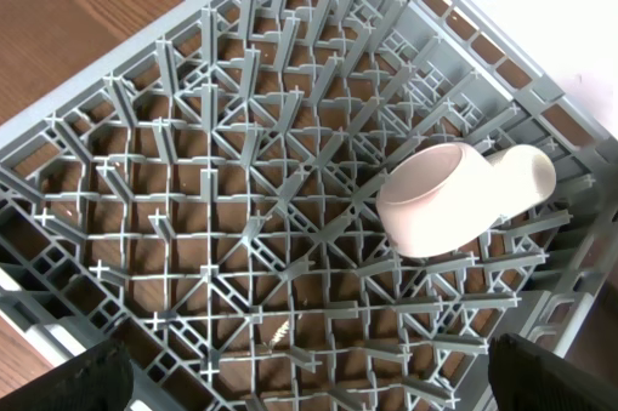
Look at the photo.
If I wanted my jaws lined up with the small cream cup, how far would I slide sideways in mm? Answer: right: 207 mm
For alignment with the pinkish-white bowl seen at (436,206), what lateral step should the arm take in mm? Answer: right: 111 mm
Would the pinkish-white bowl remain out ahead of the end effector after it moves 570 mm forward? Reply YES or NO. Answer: NO
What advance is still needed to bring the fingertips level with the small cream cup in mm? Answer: 274 mm
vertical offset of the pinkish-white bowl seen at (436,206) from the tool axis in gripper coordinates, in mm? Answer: down: 65 mm
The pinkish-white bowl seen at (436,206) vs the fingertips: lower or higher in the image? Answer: higher
